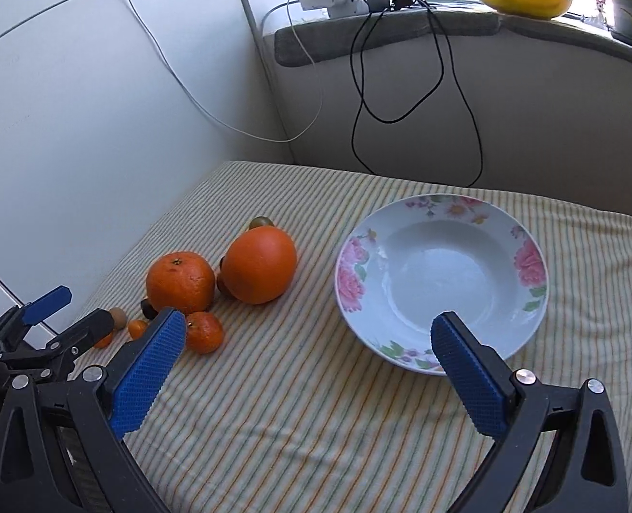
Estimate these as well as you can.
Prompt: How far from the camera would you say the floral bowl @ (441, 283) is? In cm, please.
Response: Approximately 24.6 cm.

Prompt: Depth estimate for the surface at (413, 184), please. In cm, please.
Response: It's about 35.0 cm away.

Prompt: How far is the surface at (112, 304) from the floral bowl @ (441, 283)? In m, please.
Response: My estimate is 0.392 m.

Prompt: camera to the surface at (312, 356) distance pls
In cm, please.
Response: The depth is 23.5 cm.

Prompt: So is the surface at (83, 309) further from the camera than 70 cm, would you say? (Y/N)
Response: N

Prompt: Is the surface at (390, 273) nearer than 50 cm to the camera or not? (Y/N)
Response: Y

